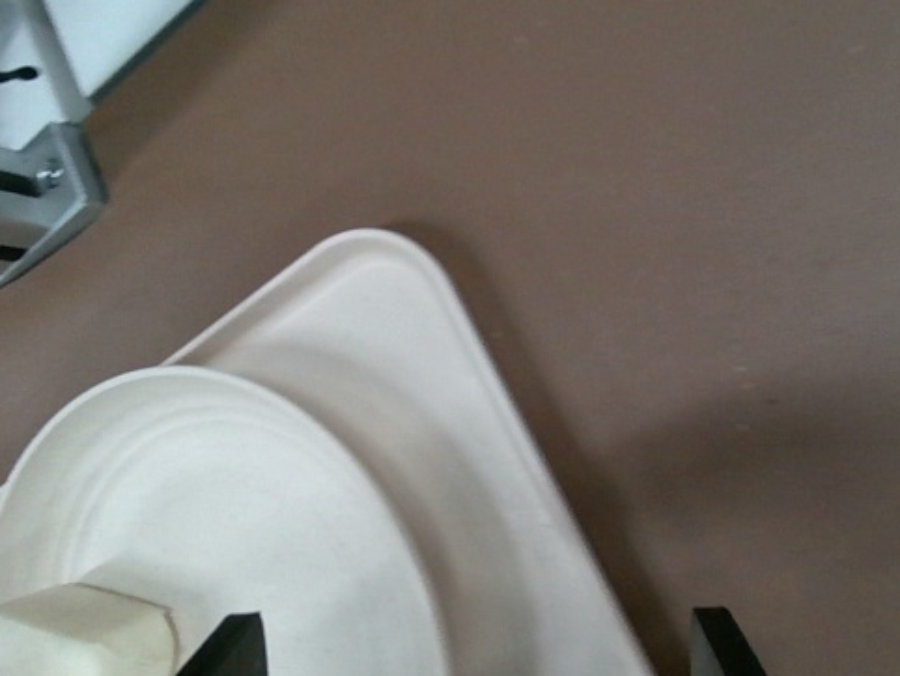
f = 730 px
> need the TCP aimed at the tray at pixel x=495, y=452, camera frame up or down?
[A] up
[B] down
[A]
> need the TCP aimed at the bun, camera frame up or down?
[A] down
[B] up
[A]
> how far in front of the tool tip is the plate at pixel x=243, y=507, along the approach
[A] 9 cm
[B] 17 cm
[C] 5 cm
[A]
> how far left-right is the bun relative to the hand
[A] 13 cm left
[B] 13 cm right
[A]
> Is the plate leftward or rightward of the gripper?
[A] left
[B] right
[A]
